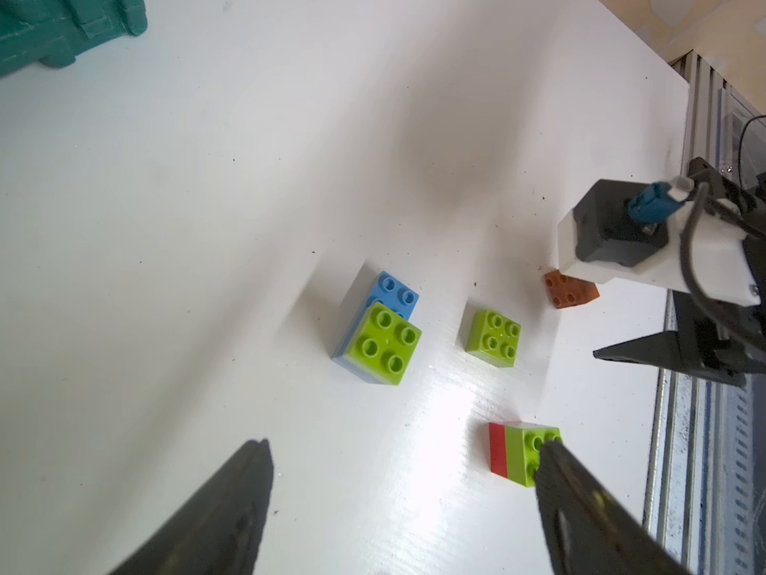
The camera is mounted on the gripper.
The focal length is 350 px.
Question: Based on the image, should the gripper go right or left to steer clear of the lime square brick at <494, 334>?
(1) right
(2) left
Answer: 2

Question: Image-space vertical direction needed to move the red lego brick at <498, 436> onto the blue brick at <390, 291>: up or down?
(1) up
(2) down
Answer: 1

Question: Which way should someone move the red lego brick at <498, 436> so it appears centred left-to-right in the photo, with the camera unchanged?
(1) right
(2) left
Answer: 2

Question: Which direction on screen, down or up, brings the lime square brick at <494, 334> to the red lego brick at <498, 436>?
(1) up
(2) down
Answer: 2

